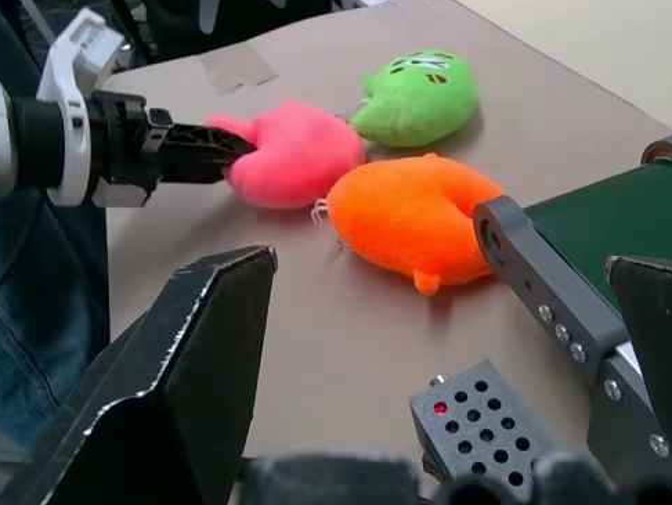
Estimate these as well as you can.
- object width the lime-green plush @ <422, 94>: 10.1 cm.
